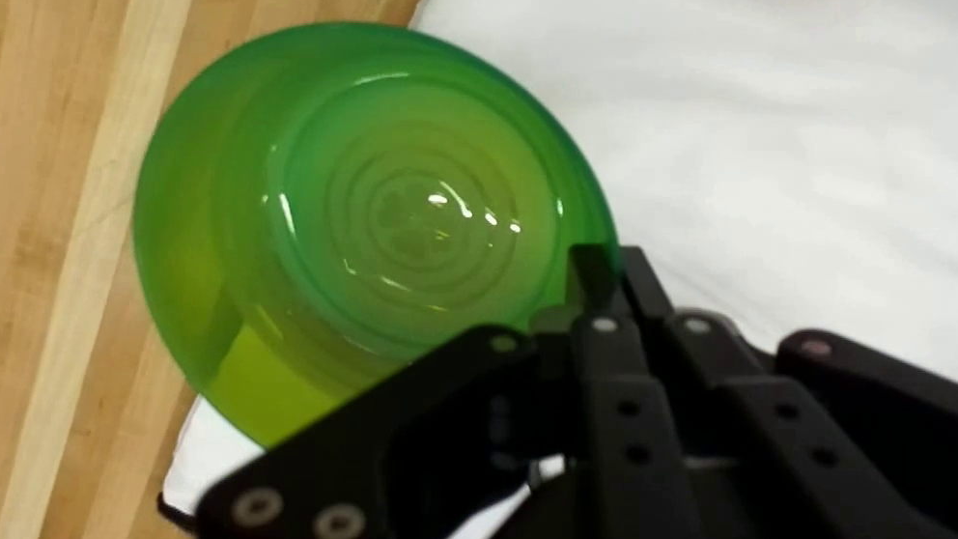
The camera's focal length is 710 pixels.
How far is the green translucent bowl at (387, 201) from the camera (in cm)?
19.4
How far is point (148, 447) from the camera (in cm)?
40.9
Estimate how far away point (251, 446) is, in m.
0.386
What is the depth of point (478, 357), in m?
0.113
